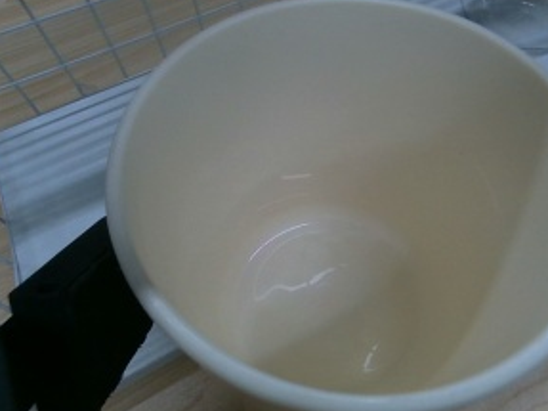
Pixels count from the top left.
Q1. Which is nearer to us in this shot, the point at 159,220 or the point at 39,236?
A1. The point at 159,220.

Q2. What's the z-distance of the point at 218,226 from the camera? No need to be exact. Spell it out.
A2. Eleven centimetres.

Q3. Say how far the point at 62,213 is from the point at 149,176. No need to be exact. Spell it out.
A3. Fourteen centimetres.

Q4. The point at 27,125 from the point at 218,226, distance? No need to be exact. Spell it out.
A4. Seventeen centimetres.

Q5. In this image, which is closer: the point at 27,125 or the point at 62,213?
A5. The point at 62,213.

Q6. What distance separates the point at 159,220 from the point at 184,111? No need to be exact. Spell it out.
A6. Two centimetres.

